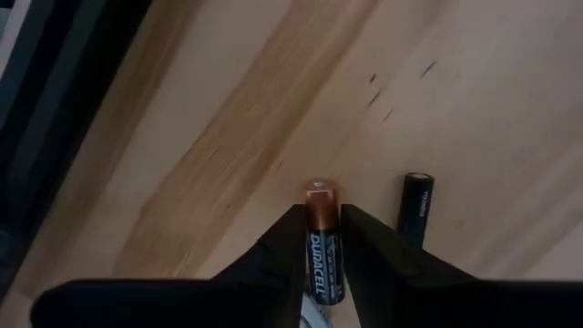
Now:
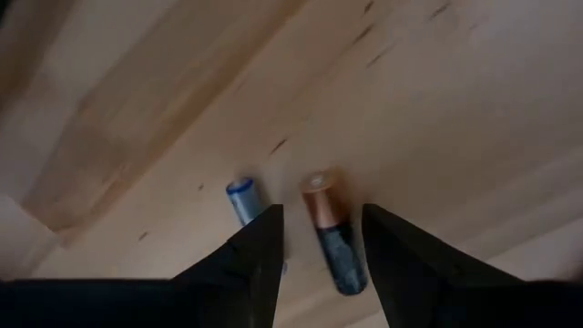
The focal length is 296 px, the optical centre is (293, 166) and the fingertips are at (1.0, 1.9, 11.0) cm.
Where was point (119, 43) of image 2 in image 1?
[174, 152]
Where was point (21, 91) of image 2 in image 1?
[90, 211]
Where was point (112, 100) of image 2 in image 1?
[171, 200]
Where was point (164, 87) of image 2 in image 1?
[217, 179]
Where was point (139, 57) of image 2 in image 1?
[193, 159]
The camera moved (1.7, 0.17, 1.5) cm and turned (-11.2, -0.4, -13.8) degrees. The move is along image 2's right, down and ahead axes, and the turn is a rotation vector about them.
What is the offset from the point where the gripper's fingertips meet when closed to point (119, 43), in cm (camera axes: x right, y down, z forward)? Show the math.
Same point in image 1: (174, 152)
Lens distortion: small
Without the rotation = (174, 152) rotated by (11.2, 0.4, 13.8) degrees = (186, 64)
Parallax in x = 186 - 119 = 67 px
Pixels from centre = 186 - 293 = -107 px
Depth = (focal length · move right - pixels from centre · move ahead) / parallax = (296 · 1.7 - (-107) · 1.5) / 67 = (503.2 - (-160.5)) / 67 = 663.7 / 67 = 9.9 cm
Right of the camera = (x - centre x) · depth / focal length = (119 - 293) · 9.9 / 296 = -5.8 cm
Down from the camera = (y - centre y) · depth / focal length = (43 - 166) · 9.9 / 296 = -4.1 cm
Offset = (right, down, depth) - fingertips = (-5.8, -4.1, 9.9) - (1.0, 1.9, 11.0) = (-6.8, -6.0, -1.1) cm
Between the fingers? no
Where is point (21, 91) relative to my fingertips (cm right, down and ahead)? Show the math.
Same point in image 1: (90, 211)
Lens distortion: small
Without the rotation = (90, 211) rotated by (11.2, 0.4, 13.8) degrees = (94, 104)
Parallax in x = 94 - 21 = 73 px
Pixels from centre = 94 - 293 = -199 px
Depth = (focal length · move right - pixels from centre · move ahead) / parallax = (296 · 1.7 - (-199) · 1.5) / 73 = (503.2 - (-298.5)) / 73 = 801.7 / 73 = 11.0 cm
Right of the camera ≈ -10.3 cm
Down from the camera ≈ -2.8 cm
Offset = (right, down, depth) - fingertips = (-10.3, -2.8, 11.0) - (1.0, 1.9, 11.0) = (-11.3, -4.7, 0.0) cm
Between the fingers? no
